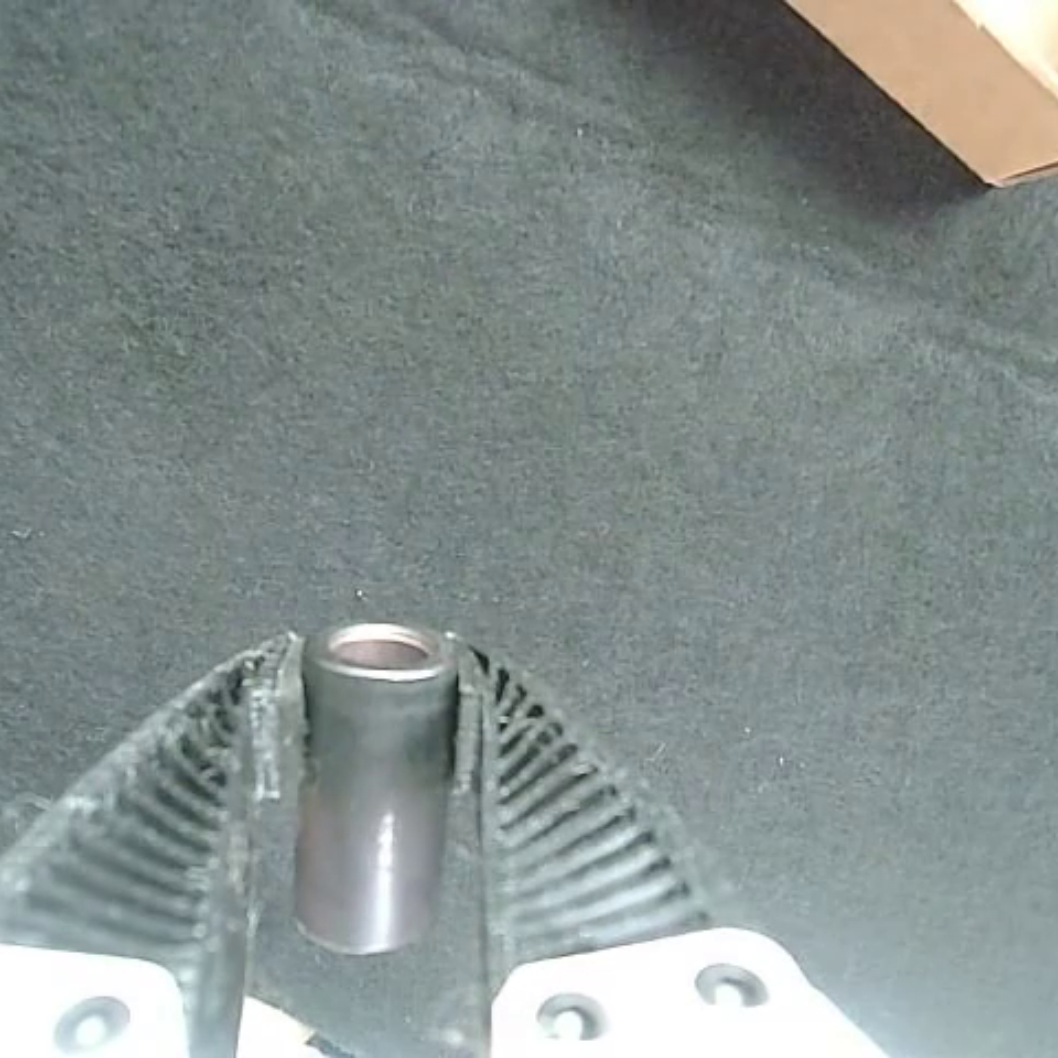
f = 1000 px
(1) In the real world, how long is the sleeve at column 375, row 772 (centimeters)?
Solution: 4.1
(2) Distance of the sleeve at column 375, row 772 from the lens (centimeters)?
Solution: 12.1
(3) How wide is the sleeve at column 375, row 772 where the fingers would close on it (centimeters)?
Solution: 1.8
